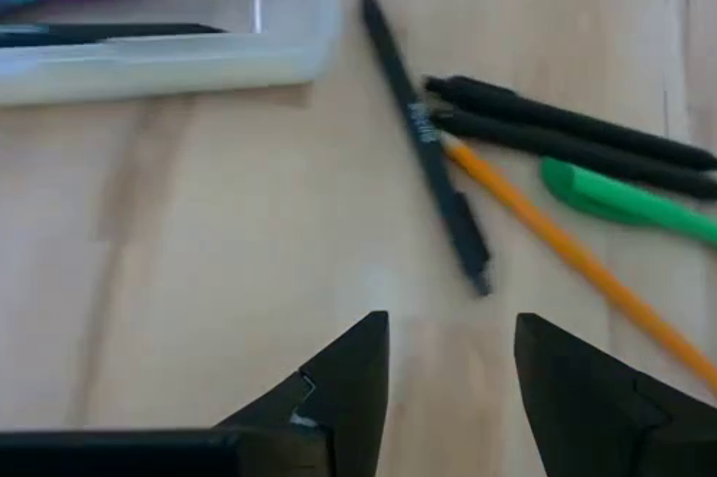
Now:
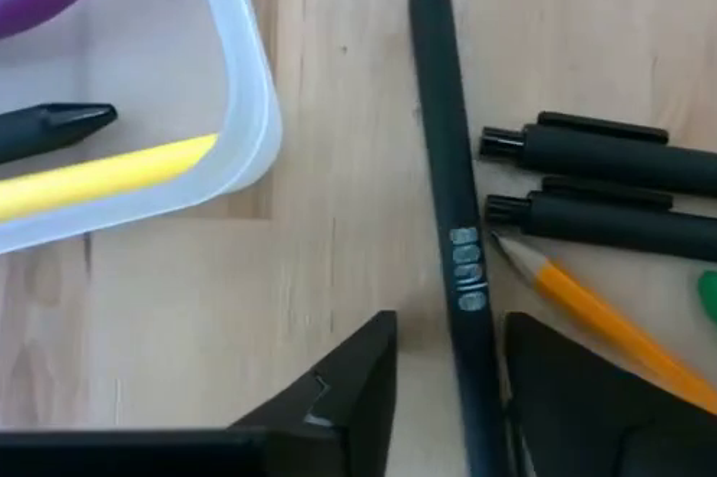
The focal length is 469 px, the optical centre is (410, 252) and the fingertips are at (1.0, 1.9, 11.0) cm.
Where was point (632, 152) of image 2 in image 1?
[502, 98]
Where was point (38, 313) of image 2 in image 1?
[148, 143]
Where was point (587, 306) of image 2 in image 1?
[482, 169]
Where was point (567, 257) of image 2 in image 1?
[472, 146]
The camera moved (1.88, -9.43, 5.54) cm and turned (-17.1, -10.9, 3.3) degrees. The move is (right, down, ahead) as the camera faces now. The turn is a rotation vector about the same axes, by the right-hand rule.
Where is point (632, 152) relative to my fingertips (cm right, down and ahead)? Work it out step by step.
Same point in image 1: (502, 98)
Lens distortion: small
Without the rotation = (502, 98) rotated by (17.1, 10.9, -3.3) degrees = (609, -107)
Shift in y = -107 - 152 = -259 px
Pixels from centre = -107 - 252 = -359 px
Depth = (focal length × move down - pixels from centre × move ahead) / shift = (469 × (-9.43) - (-359) × 5.54) / (-259) = (-4422.67 - (-1988.86)) / (-259) = -2433.81 / (-259) = 9.4 cm
Right of the camera = (x - centre x) × depth / focal length = (632 - 410) × 9.4 / 469 = 4.4 cm
Down from the camera = (y - centre y) × depth / focal length = (152 - 252) × 9.4 / 469 = -2.0 cm
From the fingertips = (right, down, depth) - fingertips = (4.4, -2.0, 9.4) - (1.0, 1.9, 11.0) = (3.4, -3.9, -1.6) cm
Would closing now pinch that exact spot? no
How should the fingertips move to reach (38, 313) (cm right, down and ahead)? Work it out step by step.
Same point in image 1: (148, 143)
Lens distortion: small
Without the rotation = (148, 143) rotated by (17.1, 10.9, -3.3) degrees = (224, 11)
Shift in y = 11 - 313 = -302 px
Pixels from centre = 11 - 252 = -241 px
Depth = (focal length × move down - pixels from centre × move ahead) / shift = (469 × (-9.43) - (-241) × 5.54) / (-302) = (-4422.67 - (-1335.14)) / (-302) = -3087.53 / (-302) = 10.2 cm
Right of the camera = (x - centre x) × depth / focal length = (38 - 410) × 10.2 / 469 = -8.1 cm
Down from the camera = (y - centre y) × depth / focal length = (313 - 252) × 10.2 / 469 = 1.3 cm
From the fingertips = (right, down, depth) - fingertips = (-8.1, 1.3, 10.2) - (1.0, 1.9, 11.0) = (-9.1, -0.6, -0.8) cm
Would closing now pinch that exact spot? no
